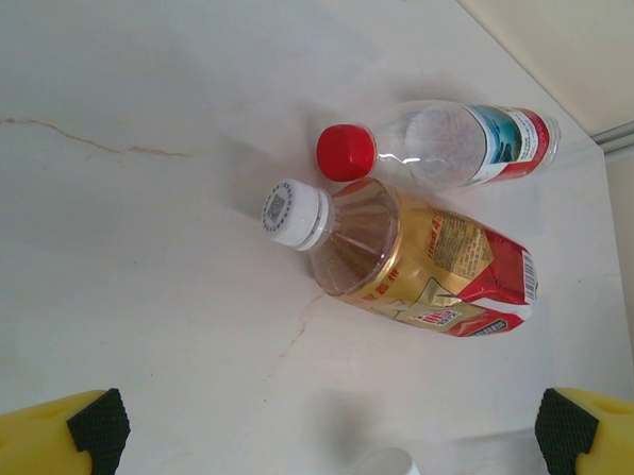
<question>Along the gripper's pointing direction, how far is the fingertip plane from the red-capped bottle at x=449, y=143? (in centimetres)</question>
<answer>Still 19.1 centimetres.</answer>
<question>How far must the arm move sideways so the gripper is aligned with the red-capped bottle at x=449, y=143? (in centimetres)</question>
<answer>For the red-capped bottle at x=449, y=143: 7.5 centimetres to the right.</answer>
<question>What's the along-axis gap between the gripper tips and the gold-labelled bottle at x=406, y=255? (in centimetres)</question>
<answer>Something like 11.1 centimetres.</answer>
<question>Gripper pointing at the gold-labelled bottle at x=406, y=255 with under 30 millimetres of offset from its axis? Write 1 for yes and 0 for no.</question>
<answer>0</answer>
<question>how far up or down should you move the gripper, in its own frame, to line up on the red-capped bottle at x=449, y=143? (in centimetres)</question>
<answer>The TCP, moving up or down in gripper coordinates to center on the red-capped bottle at x=449, y=143, needs to go 2.2 centimetres up.</answer>
